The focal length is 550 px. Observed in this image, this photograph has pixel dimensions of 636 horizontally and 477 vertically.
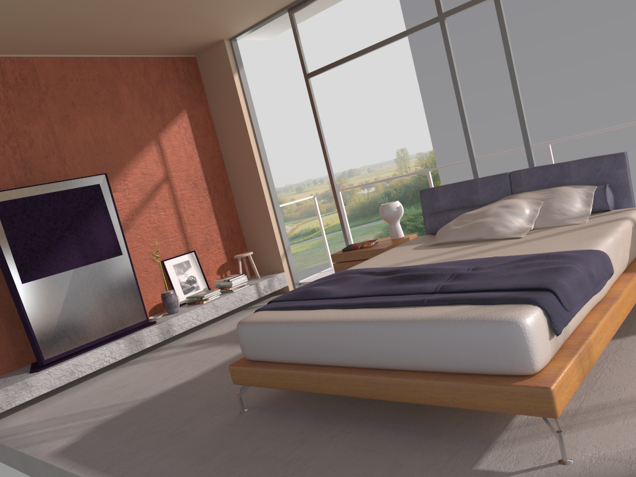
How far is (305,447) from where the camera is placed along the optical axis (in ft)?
9.01

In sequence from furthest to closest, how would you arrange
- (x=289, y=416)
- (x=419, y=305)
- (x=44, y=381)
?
(x=44, y=381) > (x=289, y=416) > (x=419, y=305)

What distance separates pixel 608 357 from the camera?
2.89m

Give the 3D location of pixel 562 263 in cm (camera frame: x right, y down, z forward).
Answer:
(118, 12, 265)

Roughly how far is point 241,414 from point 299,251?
20602 millimetres

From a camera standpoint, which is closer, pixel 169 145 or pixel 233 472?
pixel 233 472

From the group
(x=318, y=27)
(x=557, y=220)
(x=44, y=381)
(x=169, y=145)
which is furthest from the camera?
(x=318, y=27)

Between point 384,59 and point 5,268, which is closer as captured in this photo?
point 5,268

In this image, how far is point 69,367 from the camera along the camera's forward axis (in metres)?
4.82

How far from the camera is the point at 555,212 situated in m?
3.79

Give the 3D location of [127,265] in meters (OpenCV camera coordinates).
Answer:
(-1.89, 0.27, 5.47)

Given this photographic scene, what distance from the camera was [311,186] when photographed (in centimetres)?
2386

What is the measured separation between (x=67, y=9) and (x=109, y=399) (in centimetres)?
323

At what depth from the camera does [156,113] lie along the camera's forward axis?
21.1 feet

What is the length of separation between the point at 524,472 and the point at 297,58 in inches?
906

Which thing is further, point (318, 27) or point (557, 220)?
point (318, 27)

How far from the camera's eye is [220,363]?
15.0 ft

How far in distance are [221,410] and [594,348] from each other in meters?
2.22

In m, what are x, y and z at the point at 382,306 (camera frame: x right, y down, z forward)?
(0.32, 0.34, 2.78)

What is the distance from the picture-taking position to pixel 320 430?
2.90 metres

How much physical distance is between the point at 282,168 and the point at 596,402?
21649mm

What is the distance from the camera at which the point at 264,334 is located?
10.3 feet

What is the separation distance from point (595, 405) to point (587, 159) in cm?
216
